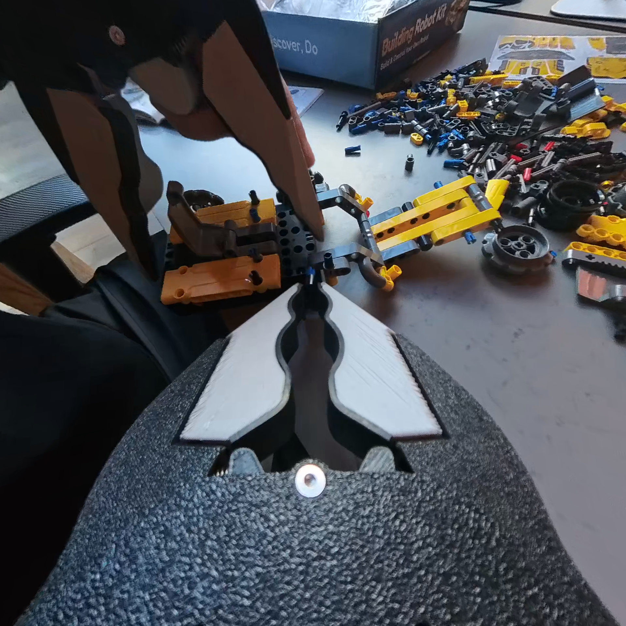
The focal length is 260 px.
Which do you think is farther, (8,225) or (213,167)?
(8,225)

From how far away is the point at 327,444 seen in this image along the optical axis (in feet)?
0.447

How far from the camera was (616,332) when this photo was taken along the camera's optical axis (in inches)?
5.67

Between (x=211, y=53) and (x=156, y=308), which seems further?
(x=156, y=308)

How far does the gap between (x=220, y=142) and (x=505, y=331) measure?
13.38 inches

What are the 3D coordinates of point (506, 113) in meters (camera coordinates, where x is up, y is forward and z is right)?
(0.190, 0.251, 0.185)

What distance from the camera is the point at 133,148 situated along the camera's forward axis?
140mm

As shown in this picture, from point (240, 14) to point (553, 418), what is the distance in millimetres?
227

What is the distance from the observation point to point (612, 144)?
22.5 centimetres

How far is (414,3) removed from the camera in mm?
281

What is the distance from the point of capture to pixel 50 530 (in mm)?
133

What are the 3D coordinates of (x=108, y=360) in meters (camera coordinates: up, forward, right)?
(-0.036, 0.203, -0.158)

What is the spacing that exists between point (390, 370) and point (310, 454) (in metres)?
0.080

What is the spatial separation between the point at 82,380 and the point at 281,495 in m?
0.197

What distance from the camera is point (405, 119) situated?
0.274 m

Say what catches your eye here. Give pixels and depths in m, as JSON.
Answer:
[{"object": "grey angled beam", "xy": [348, 251], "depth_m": 0.153}, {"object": "printed sheet", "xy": [558, 57], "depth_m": 0.310}, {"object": "grey wheel hub", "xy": [518, 245], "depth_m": 0.173}, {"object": "booklet", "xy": [305, 95], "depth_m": 0.338}, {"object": "dark table", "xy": [474, 338], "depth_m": 0.155}, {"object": "chair", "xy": [30, 210], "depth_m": 0.316}]

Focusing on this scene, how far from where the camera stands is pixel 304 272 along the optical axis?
0.160 meters
